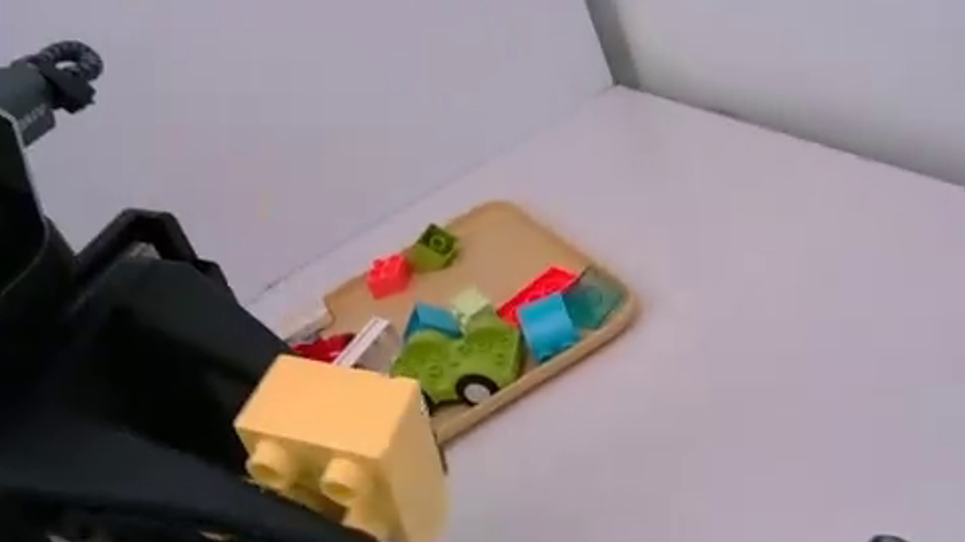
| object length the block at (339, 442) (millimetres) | 45 |
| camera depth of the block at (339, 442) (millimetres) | 149 |
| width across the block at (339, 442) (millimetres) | 30 |
